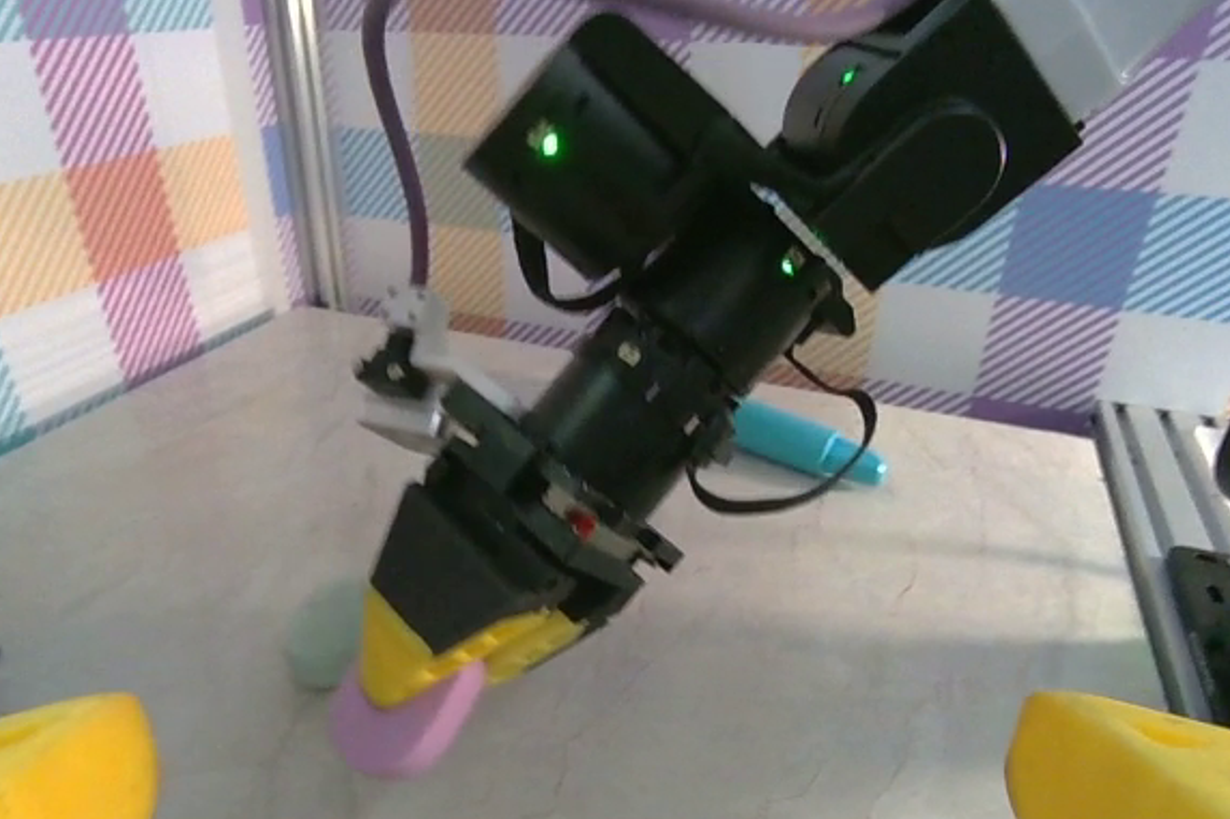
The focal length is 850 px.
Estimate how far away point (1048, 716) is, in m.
0.088
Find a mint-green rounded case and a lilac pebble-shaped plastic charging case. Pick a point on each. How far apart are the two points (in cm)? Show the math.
Mint-green rounded case: pixel (323, 639), depth ≈ 38.5 cm
Lilac pebble-shaped plastic charging case: pixel (405, 719), depth ≈ 29.0 cm
Gap across the image ≈ 5.7 cm
Depth gap = 38.5 − 29.0 = 9.5 cm
Distance = √(gap across the image² + depth gap²) = √(5.7² + 9.5²) = 11.1 cm
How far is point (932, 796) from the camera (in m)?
0.342
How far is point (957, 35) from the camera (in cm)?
22.8
